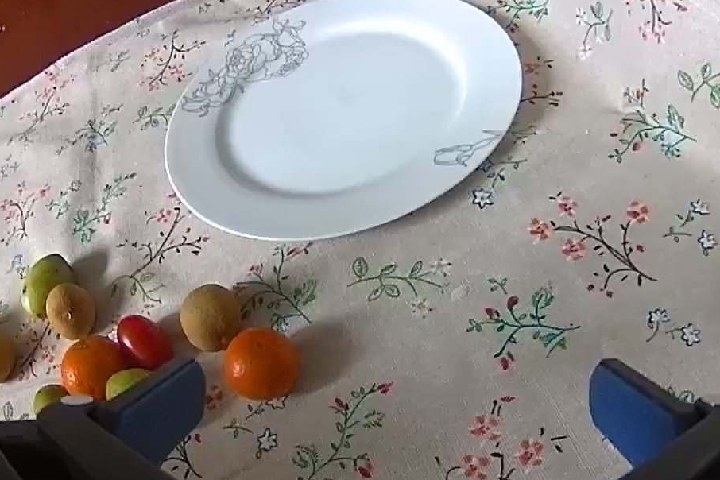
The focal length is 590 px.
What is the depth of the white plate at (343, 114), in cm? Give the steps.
Actual size ~ 20.5 cm
Opposite edges: (165, 164), (521, 65)
Size in the image = sqrt((521 - 165)**2 + (164 - 65)**2) = 370 px
Depth = focal length * actual size / size in the image = 590 * 20.5 / 370 = 32.7 cm
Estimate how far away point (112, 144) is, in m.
0.368
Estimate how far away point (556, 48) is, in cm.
33.0
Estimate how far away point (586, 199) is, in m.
0.264
